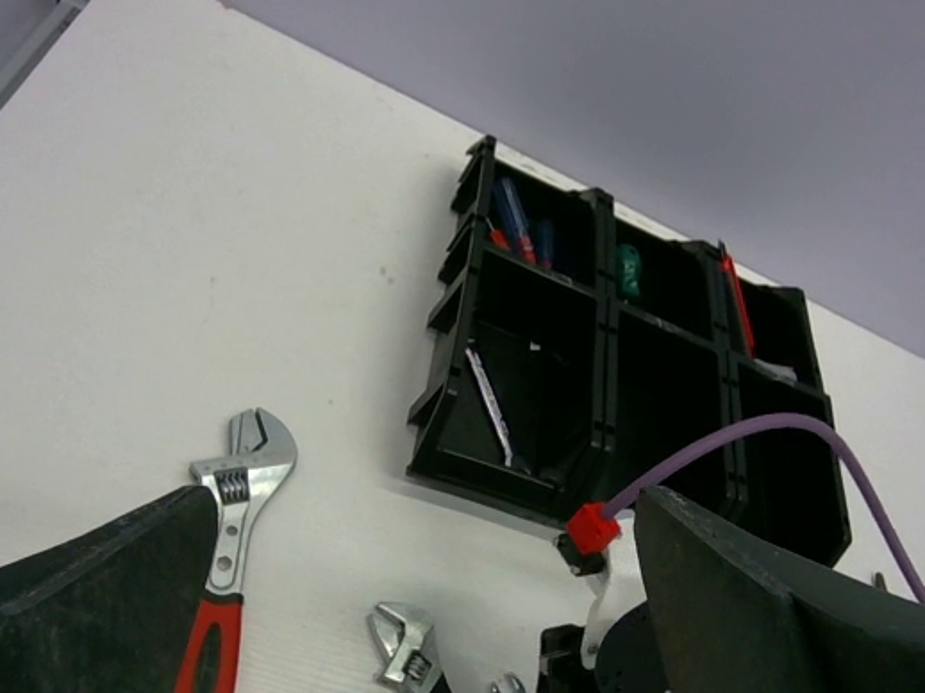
(1) Need to know: does aligning with the wrench @ (x=241, y=477) require a leftward move of the jaws?
Solution: Yes.
(2) Tell me the along-axis distance from the gripper's tips to the wrench @ (x=241, y=477). (Unit: millimetres)
Solution: About 165 millimeters.
